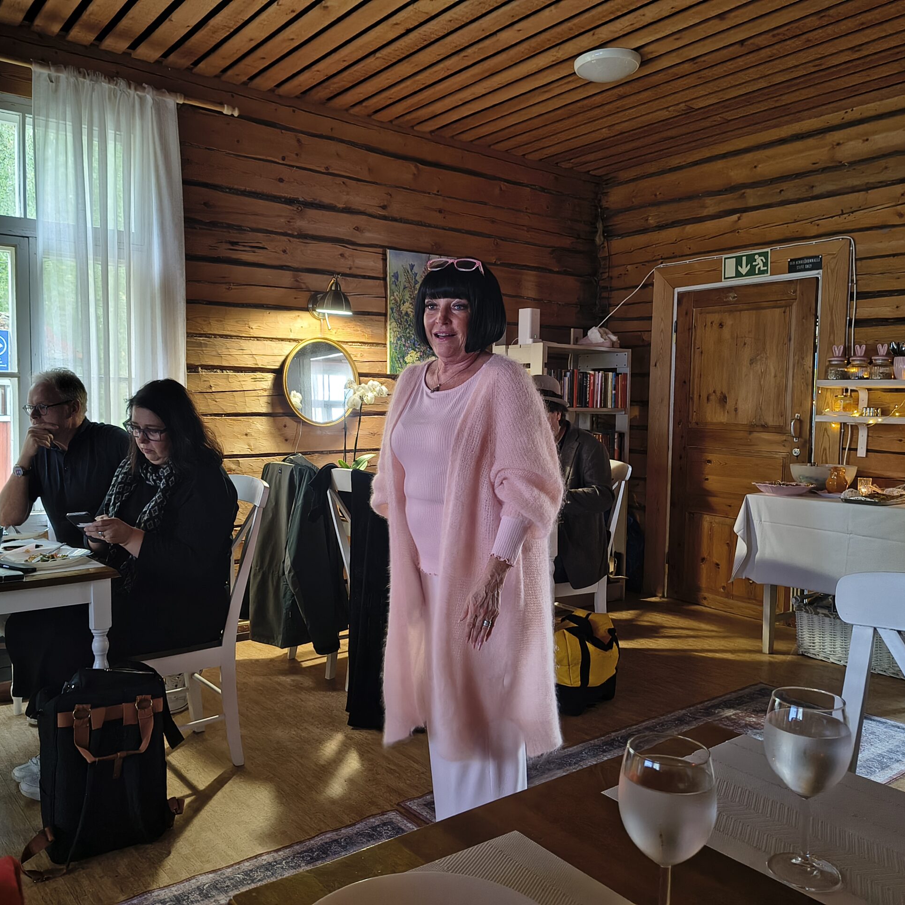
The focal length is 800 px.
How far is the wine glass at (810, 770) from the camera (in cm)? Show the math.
Endpoints: (808, 687), (808, 890)
True size ~ 21.0 cm
Size in pixels = 890 - 687 = 203 px
Distance from the camera = focal length * true size / size in pixels = 800 * 21.0 / 203 = 82.8 cm
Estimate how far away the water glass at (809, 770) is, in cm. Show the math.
Endpoints: (807, 688), (807, 891)
True size ~ 21.1 cm
Size in pixels = 891 - 688 = 203 px
Distance from the camera = focal length * true size / size in pixels = 800 * 21.1 / 203 = 83.2 cm
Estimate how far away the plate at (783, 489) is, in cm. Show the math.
Endpoints: (755, 485), (812, 485)
True size ~ 29.4 cm
Size in pixels = 812 - 755 = 57 px
Distance from the camera = focal length * true size / size in pixels = 800 * 29.4 / 57 = 412.6 cm
